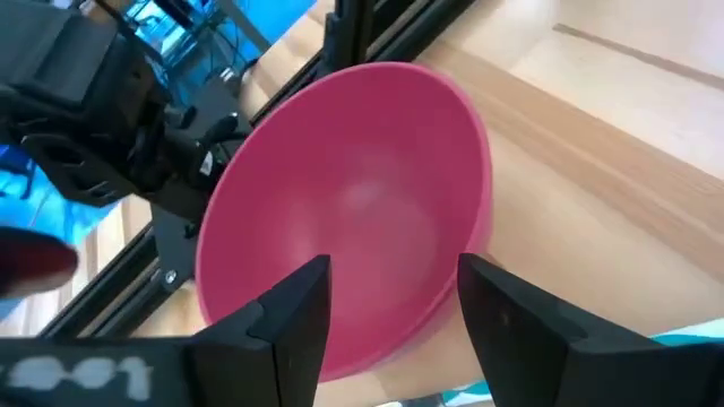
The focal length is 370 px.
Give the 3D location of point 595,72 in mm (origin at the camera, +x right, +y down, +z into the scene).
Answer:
(125, -73, 197)

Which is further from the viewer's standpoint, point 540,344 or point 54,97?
point 54,97

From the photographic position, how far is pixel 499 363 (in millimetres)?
81

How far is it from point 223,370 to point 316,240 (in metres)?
0.178

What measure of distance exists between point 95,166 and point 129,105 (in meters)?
0.040

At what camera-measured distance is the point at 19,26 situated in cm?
17.2

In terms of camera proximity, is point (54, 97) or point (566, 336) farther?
point (54, 97)

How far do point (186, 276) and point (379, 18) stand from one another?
25.1cm

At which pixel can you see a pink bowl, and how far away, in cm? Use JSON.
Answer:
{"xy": [352, 221], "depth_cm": 21.7}

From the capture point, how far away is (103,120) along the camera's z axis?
0.625ft

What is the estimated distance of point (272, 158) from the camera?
205mm

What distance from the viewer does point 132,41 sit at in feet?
0.702

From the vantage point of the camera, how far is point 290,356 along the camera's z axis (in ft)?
0.212

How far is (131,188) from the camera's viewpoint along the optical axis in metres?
0.228

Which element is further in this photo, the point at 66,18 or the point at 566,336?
the point at 66,18

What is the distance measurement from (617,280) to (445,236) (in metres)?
0.074

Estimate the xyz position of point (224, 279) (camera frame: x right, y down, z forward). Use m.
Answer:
(-0.068, 0.035, 0.179)

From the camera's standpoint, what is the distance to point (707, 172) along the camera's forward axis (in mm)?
151
